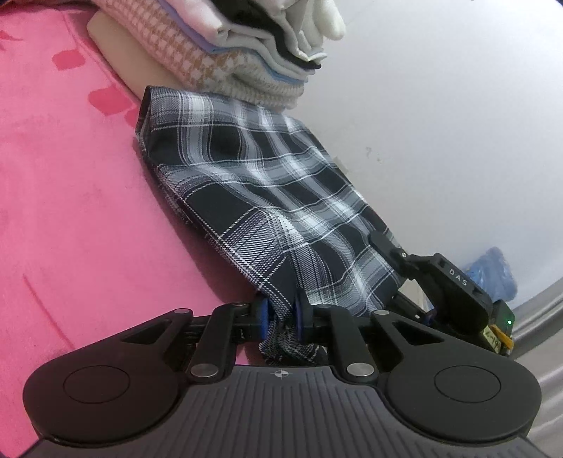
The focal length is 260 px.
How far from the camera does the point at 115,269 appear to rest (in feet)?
0.315

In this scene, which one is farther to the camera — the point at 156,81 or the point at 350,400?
the point at 156,81

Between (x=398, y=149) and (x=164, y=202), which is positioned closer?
(x=164, y=202)

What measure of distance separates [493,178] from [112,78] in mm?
1260

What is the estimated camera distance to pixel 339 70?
96.2 cm

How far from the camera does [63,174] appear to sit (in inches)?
3.77

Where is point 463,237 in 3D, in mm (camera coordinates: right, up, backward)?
(826, -44, -985)

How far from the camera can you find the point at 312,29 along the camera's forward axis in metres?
0.245

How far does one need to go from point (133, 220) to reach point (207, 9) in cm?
16.8

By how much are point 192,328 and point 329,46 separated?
1214 millimetres

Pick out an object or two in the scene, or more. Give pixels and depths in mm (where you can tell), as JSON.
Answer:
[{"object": "plaid garment", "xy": [267, 197]}, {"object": "pink bed", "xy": [70, 211], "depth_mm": 92}]

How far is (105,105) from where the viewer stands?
0.139 metres

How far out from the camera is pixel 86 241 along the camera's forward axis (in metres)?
0.092

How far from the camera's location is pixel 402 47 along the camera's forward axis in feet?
2.672

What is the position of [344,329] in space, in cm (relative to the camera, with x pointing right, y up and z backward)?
(2.1, -3.3, -8.0)

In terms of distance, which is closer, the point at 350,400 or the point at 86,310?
the point at 350,400

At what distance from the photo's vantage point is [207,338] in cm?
7.4

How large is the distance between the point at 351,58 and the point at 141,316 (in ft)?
3.876
